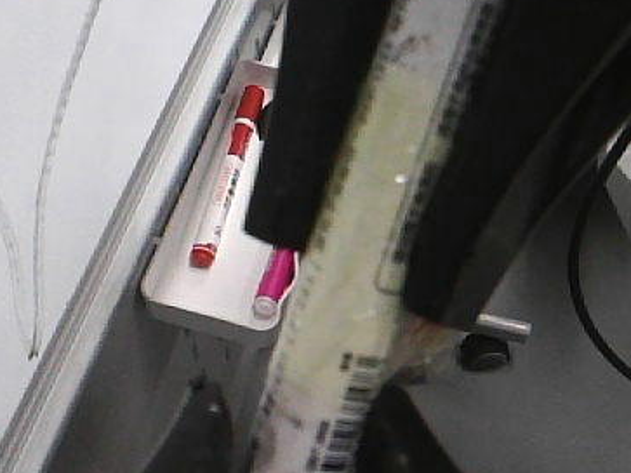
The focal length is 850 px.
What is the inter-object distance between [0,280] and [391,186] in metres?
0.252

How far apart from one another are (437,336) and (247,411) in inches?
1.03

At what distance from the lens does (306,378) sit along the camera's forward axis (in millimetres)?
105

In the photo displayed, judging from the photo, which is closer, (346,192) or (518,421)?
(346,192)

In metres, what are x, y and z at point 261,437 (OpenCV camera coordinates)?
(-0.007, 0.025, 0.108)

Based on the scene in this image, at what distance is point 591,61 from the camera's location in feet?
0.300

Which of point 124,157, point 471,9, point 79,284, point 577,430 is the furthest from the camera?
point 577,430

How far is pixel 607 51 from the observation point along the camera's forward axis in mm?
91

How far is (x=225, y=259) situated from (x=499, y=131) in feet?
1.456

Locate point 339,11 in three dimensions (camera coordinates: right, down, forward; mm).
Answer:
(3, -26, 98)

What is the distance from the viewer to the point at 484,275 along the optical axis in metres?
0.107

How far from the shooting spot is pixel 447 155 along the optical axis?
97mm

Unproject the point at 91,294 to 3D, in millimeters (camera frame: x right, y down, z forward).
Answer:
(-89, 23, 339)

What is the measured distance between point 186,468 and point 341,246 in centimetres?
3.0

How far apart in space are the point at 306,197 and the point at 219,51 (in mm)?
325

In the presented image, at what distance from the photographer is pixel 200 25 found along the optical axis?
409mm

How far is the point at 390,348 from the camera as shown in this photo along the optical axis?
0.341 ft

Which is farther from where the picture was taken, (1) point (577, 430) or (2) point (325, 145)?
(1) point (577, 430)

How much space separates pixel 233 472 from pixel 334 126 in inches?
1.62

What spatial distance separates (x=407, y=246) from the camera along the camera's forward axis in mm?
99

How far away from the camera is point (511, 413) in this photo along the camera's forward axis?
4.068 ft

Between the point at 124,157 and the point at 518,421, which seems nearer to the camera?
the point at 124,157

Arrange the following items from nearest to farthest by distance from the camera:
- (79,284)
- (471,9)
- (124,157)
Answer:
(471,9) → (79,284) → (124,157)
